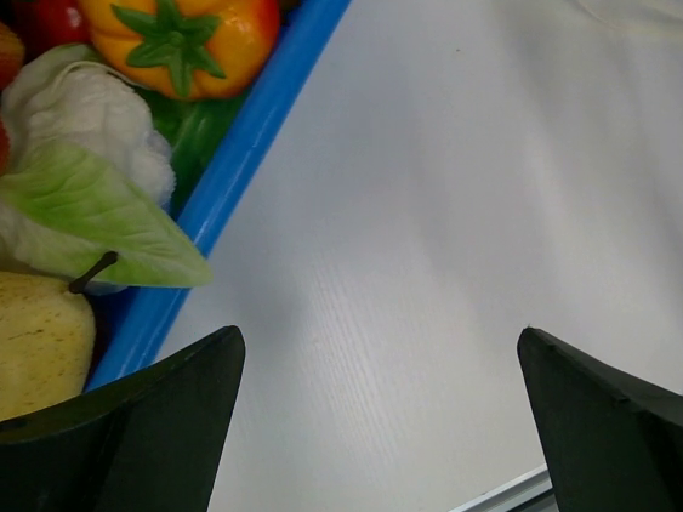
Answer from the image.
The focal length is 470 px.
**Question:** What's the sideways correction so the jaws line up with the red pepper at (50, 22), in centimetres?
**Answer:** Estimate: 15.8 centimetres left.

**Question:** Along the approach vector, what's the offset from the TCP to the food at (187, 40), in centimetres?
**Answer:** Roughly 12.4 centimetres ahead of the tips.

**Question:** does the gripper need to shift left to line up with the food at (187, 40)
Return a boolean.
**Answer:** True

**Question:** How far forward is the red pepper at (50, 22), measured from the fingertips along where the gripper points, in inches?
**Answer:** That'd be 5.9 inches.

